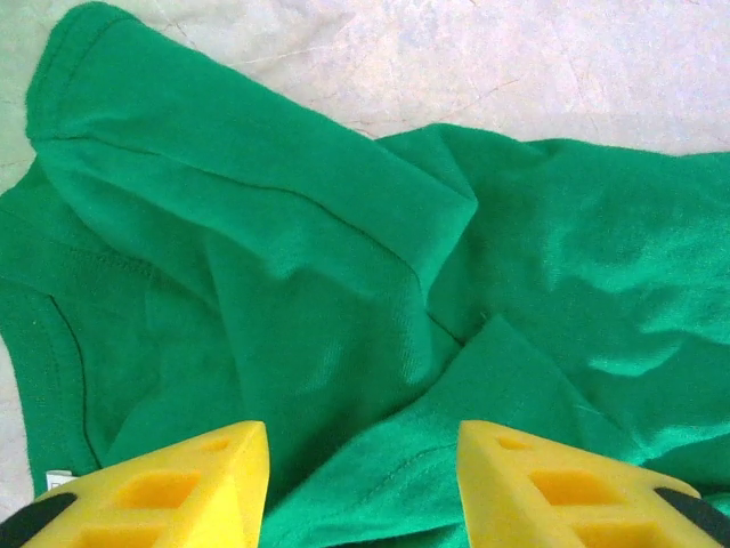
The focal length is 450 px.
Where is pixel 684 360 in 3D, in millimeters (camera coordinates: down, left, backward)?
(28, -108, -147)

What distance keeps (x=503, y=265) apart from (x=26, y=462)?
7.23 inches

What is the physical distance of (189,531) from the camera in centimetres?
5.5

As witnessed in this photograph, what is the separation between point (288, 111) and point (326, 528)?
12.7 cm

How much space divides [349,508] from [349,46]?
14.5 cm

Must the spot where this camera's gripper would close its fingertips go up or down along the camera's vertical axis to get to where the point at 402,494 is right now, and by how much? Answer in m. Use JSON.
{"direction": "down", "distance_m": 0.030}

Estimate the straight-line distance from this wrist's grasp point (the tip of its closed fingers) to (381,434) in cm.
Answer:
3.6

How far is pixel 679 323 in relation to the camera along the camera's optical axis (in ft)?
0.478

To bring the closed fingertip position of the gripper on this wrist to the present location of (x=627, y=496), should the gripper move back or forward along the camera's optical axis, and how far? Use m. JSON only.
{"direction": "back", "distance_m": 0.032}

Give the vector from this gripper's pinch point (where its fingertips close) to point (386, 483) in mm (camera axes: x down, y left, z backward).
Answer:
(26, -7, -38)

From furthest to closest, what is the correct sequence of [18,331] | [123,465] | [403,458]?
[18,331] → [403,458] → [123,465]

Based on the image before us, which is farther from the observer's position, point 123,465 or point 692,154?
point 692,154

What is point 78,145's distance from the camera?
0.134m

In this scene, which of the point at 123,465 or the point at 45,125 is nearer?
the point at 123,465

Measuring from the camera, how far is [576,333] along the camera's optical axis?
0.144m

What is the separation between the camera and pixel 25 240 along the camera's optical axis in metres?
0.150

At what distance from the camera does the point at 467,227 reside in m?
0.148

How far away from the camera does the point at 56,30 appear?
0.436 feet

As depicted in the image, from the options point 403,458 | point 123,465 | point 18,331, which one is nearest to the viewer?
point 123,465

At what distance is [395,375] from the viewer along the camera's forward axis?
5.18 inches

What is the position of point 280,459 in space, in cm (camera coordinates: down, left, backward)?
(5.4, 2.3, -13.0)

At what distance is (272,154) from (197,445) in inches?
3.36

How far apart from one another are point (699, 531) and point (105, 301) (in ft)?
0.531

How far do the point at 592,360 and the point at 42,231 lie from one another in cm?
18.8

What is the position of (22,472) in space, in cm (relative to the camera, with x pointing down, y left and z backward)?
(7.2, 12.3, -16.2)

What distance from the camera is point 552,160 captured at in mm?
144

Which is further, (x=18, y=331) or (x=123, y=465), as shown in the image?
(x=18, y=331)
